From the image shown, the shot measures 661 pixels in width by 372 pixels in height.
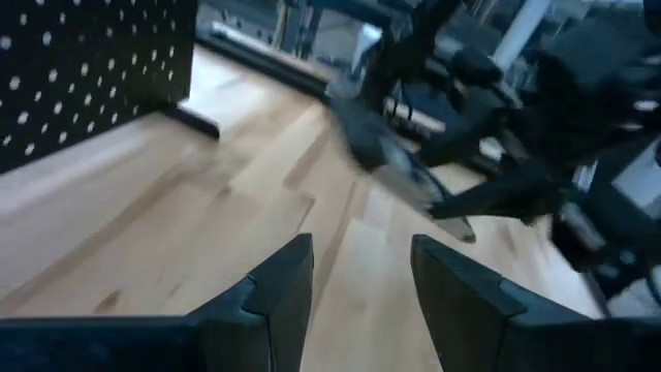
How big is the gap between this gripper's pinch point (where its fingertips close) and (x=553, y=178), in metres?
0.169

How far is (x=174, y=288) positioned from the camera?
0.770ft

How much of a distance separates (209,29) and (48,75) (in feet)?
1.568

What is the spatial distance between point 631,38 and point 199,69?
0.532 meters

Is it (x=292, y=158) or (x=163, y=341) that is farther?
(x=292, y=158)

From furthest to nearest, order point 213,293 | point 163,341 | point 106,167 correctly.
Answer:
point 106,167
point 213,293
point 163,341

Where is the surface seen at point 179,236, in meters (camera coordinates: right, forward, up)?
(-0.126, 0.272, -0.038)

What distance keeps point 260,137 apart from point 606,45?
0.355 metres

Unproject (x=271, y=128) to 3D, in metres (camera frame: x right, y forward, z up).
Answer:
(-0.088, 0.471, 0.085)

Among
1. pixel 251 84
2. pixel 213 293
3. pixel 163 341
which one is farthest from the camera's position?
pixel 251 84

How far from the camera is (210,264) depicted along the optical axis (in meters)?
0.262

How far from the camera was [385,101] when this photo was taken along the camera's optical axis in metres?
0.604

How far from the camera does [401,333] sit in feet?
0.897

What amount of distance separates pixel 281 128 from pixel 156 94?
6.78 inches

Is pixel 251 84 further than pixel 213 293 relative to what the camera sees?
Yes

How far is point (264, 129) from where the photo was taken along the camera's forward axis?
46.1cm

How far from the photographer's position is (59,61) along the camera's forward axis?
9.35 inches

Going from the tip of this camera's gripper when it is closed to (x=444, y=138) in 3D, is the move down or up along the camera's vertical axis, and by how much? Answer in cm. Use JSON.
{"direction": "up", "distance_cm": 5.7}

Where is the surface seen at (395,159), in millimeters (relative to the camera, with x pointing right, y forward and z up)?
(35, 191, 17)

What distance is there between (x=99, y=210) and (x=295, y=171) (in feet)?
0.673

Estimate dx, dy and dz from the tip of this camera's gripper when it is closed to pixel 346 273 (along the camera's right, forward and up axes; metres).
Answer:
(0.002, 0.195, -0.057)

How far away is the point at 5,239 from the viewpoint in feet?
0.721

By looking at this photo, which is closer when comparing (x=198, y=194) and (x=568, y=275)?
(x=198, y=194)

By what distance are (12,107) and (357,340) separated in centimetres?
28.9

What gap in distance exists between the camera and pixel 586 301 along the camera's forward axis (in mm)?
403

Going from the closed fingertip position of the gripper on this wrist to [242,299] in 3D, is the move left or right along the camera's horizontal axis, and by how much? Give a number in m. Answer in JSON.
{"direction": "left", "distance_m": 0.028}

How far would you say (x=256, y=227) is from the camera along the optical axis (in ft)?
1.017
